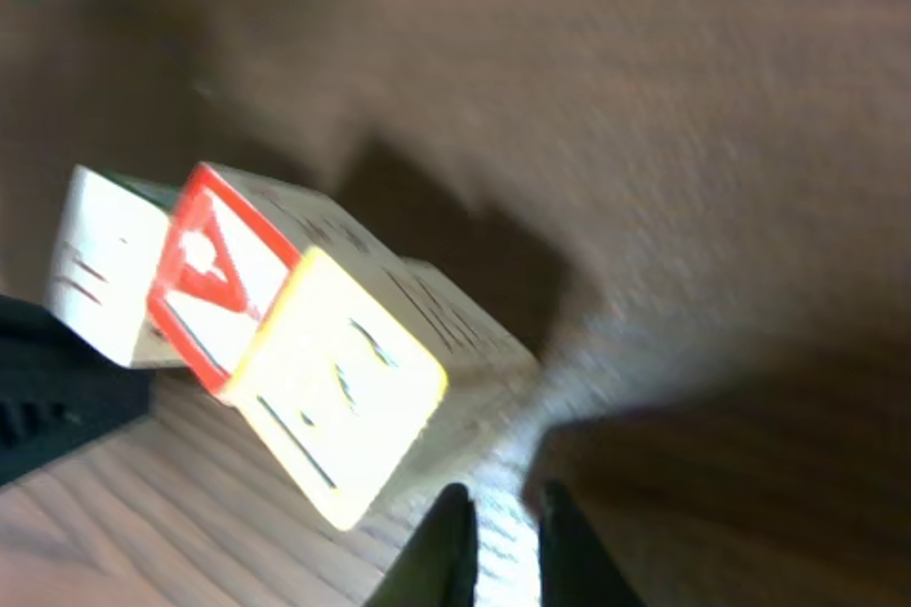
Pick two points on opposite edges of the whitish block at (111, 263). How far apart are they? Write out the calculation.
Real span ≈ 3.4 cm
Endpoints: (110, 175), (114, 359)
Apparent span = √((114 − 110)² + (359 − 175)²) = 184 px
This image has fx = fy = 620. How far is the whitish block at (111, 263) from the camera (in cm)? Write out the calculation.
Depth = focal length × real span ÷ apparent span = 620 × 3.4 ÷ 184 = 11.5 cm
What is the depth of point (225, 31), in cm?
14.6
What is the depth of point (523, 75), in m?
0.109
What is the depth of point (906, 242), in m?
0.082
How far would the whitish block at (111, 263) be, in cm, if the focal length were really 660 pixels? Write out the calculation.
Depth = focal length × real span ÷ apparent span = 660 × 3.4 ÷ 184 = 12.2 cm
